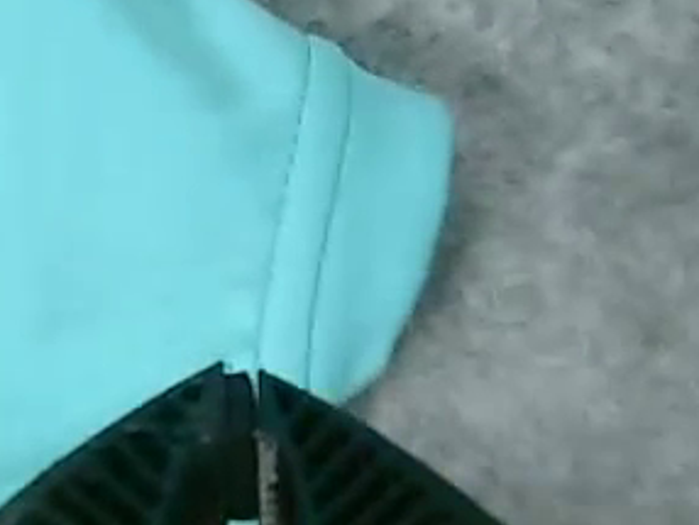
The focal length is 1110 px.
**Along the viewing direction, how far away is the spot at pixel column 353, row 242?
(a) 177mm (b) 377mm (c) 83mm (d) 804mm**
(a)

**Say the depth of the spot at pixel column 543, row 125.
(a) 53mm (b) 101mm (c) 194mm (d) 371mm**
(c)

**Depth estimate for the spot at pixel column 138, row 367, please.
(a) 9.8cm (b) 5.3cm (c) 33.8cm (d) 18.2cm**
(d)

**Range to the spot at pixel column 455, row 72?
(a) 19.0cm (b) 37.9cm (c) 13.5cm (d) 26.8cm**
(a)

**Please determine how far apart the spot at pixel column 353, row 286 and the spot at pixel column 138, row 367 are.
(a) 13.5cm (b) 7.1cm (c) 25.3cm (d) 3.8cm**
(d)

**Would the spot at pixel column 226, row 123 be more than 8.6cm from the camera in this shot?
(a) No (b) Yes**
(b)

